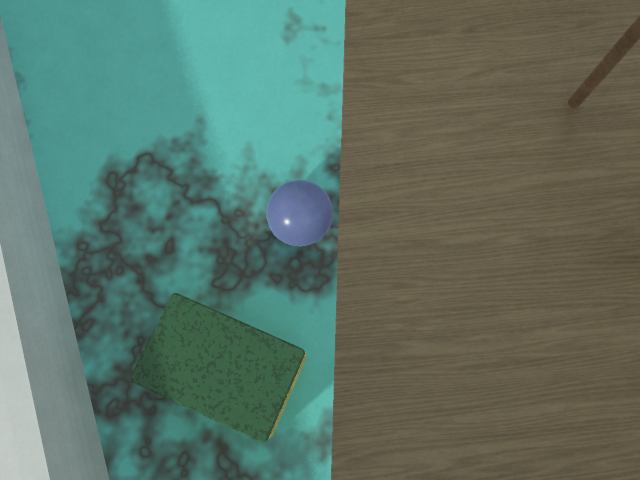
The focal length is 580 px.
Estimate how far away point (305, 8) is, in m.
0.437
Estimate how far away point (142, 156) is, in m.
0.407
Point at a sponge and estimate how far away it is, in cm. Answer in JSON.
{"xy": [219, 367], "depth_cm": 33.2}
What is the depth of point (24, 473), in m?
0.285
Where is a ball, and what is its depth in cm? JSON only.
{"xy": [299, 213], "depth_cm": 35.2}
